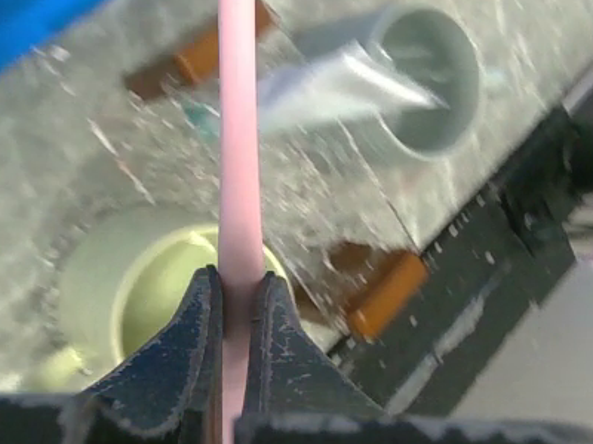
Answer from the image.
What distance is point [17, 73] from the camera at (cm)? A rough figure will do. -> 33 cm
camera to point [347, 157] distance pls
In cm, please. A rough figure will do. -> 45 cm
Hey, which is nearer the camera, point [553, 5] or point [71, 113]? -> point [71, 113]
